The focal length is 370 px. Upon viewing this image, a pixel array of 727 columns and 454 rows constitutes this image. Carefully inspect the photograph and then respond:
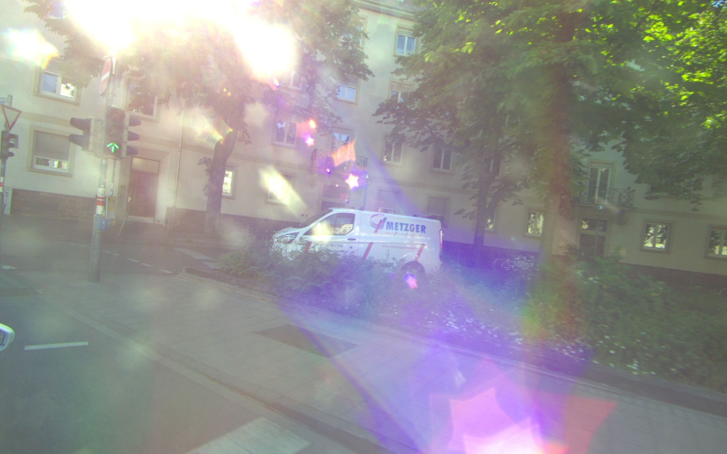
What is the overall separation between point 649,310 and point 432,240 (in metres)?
5.96

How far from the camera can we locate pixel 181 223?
1846cm

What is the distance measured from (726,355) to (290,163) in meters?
18.8

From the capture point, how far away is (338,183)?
69.3 feet

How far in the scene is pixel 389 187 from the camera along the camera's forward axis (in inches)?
855

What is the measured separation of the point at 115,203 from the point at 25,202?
3831mm

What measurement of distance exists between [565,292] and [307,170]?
1673 centimetres

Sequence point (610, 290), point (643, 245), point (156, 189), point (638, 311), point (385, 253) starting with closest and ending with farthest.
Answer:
point (638, 311)
point (610, 290)
point (385, 253)
point (156, 189)
point (643, 245)

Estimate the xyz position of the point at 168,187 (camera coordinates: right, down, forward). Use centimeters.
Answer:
(-952, -234, 1809)

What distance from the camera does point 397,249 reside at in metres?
10.3

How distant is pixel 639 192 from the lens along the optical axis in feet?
69.4

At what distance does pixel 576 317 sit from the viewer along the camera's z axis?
532cm

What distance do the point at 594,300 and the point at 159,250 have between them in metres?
12.2

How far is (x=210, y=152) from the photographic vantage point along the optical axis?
740 inches

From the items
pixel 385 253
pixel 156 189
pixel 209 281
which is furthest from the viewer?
pixel 156 189

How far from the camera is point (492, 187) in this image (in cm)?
2222

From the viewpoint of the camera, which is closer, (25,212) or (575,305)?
(575,305)

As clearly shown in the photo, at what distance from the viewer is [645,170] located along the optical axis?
22.7 ft

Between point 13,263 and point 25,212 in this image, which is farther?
point 25,212

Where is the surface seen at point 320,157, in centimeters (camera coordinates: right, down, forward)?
(-247, -425, 2079)

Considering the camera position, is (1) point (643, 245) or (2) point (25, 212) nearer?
(2) point (25, 212)

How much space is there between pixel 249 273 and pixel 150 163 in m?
14.2

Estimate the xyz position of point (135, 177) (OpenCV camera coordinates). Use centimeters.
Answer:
(-1108, -277, 1806)
